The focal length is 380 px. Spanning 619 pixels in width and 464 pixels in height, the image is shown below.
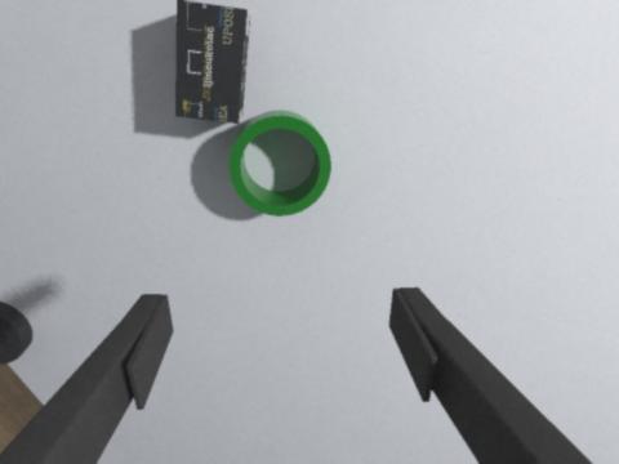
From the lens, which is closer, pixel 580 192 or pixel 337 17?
pixel 337 17

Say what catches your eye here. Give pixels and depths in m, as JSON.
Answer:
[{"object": "box", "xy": [210, 61], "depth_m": 0.310}]

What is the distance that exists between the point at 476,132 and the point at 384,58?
0.127 metres

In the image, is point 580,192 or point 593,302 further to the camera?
point 593,302

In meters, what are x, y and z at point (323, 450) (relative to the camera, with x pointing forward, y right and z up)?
(0.598, 0.020, -0.345)

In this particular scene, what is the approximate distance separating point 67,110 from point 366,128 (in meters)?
0.308

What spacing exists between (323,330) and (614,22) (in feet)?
1.457

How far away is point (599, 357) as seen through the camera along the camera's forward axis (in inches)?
22.12

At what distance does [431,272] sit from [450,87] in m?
0.216

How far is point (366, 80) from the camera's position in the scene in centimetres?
38.2

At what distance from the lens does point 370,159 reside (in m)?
0.415

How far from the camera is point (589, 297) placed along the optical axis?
20.34 inches

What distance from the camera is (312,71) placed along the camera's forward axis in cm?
37.3

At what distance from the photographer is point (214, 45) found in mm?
305

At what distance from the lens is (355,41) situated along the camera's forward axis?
0.366 meters

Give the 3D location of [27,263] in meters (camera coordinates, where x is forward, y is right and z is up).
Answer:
(0.425, -0.338, -0.038)

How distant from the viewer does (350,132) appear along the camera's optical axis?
1.315 ft
